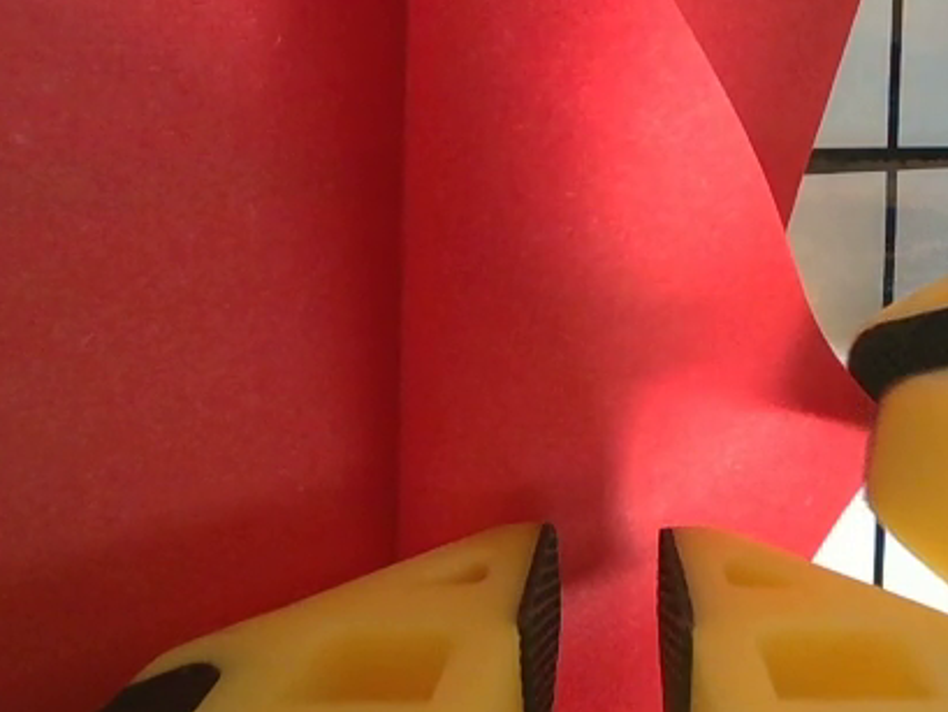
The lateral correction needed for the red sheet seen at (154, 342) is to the left.
